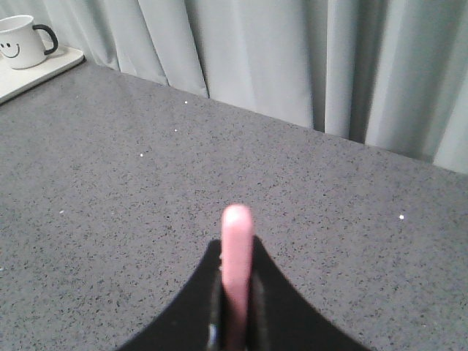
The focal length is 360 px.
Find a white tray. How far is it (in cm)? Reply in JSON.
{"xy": [15, 80], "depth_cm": 73.4}
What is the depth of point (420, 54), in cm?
40.5
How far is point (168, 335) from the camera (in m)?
0.065
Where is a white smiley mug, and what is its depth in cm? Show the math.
Pixel: (23, 49)
Edges: (28, 15), (28, 66)
Size in the image = 66 - 15 = 51 px
Real size ≈ 11.5 cm
Distance = focal length · real size / size in the image = 360 · 11.5 / 51 = 81.2 cm
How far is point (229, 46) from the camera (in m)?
0.540
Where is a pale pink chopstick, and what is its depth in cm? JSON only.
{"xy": [238, 222], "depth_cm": 8.4}
